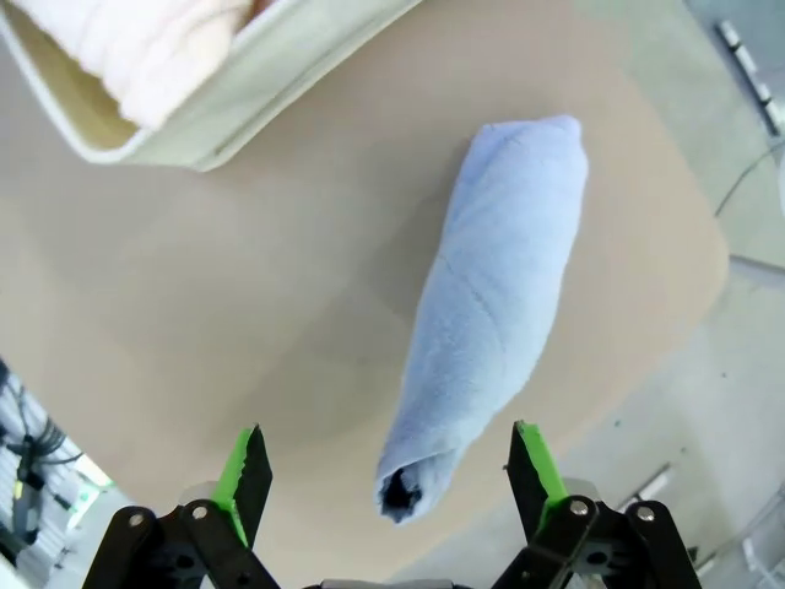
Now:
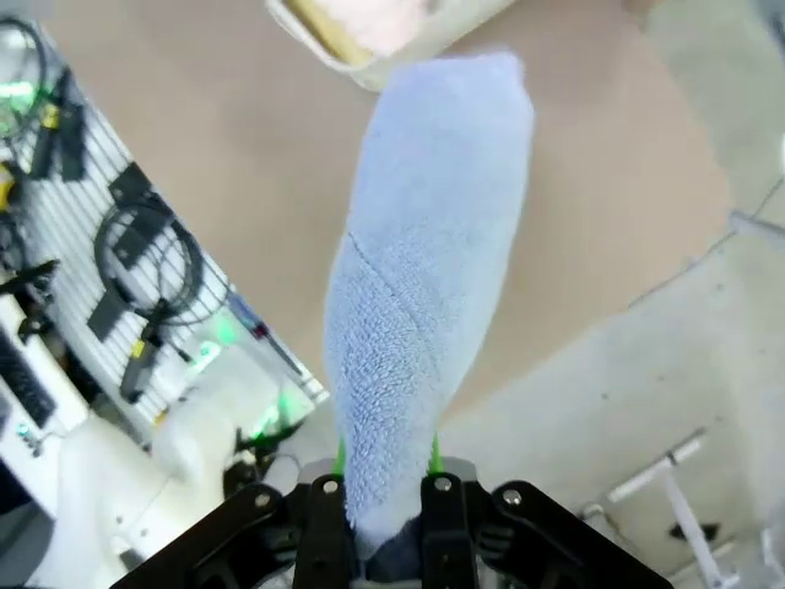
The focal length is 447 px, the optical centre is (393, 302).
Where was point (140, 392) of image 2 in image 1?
[36, 530]
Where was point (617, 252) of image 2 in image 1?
[581, 362]
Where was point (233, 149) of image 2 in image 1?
[42, 270]
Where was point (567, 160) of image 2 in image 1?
hidden
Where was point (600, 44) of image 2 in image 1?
[540, 62]
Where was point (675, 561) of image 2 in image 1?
out of view
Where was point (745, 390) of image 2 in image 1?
[708, 417]
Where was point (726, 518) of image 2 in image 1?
[703, 540]
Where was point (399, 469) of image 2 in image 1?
moved
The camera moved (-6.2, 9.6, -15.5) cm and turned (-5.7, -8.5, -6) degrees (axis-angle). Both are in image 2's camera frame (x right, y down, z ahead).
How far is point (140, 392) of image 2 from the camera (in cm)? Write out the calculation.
In image 1: (36, 530)
Lens distortion: too large to triangulate
Depth by eye: about 79.2 cm
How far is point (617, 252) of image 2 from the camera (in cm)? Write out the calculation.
In image 1: (581, 362)
Lens distortion: too large to triangulate
Depth by eye: about 48.8 cm
